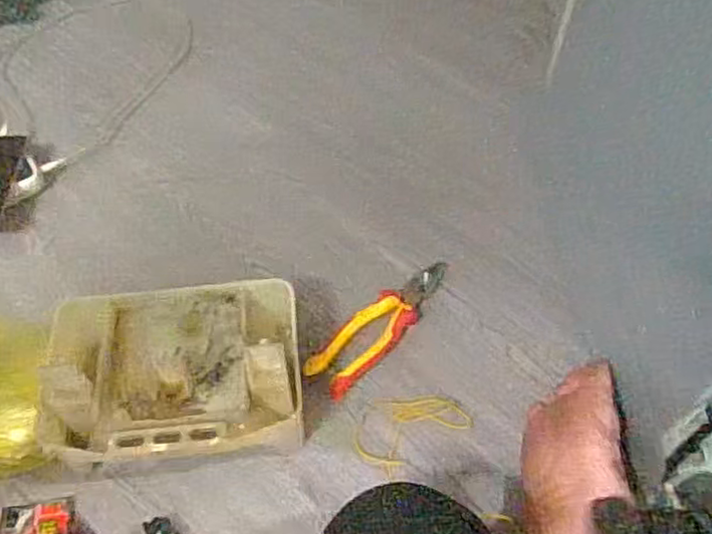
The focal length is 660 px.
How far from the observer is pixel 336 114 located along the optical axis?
3.135 ft

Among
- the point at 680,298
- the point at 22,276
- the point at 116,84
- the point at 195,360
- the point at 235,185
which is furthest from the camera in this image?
the point at 116,84

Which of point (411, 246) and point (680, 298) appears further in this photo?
point (411, 246)

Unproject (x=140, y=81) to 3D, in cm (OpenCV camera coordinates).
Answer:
(-33.7, -28.9, 101.6)

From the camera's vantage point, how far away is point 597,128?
693 mm

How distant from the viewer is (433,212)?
0.84 meters

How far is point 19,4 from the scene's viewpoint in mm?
1062

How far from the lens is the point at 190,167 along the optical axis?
892mm

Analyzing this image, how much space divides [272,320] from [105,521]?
0.25 m

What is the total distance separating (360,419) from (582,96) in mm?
407

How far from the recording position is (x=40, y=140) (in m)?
0.89

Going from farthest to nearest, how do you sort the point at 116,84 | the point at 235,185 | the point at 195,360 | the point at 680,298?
the point at 116,84 → the point at 235,185 → the point at 195,360 → the point at 680,298

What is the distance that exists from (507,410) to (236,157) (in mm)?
493

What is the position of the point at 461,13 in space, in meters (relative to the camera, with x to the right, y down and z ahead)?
(0.175, -0.422, 1.113)

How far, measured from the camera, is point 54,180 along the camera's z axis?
2.803 ft

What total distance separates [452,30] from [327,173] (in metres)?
0.40

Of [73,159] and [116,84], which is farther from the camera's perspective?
[116,84]

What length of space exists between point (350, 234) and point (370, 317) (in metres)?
0.14

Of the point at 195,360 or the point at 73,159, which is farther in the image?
the point at 73,159

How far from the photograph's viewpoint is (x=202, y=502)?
622mm

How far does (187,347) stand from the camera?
2.109 ft

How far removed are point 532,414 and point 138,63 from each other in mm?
800

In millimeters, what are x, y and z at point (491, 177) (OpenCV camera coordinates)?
(174, -116, 864)
